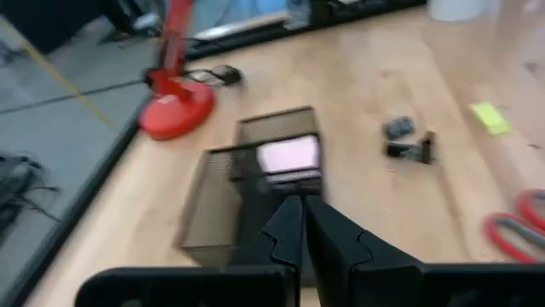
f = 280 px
**Question:** Is the scissors less than 10 centimetres from where the fingers end? Yes or no?
**Answer:** No

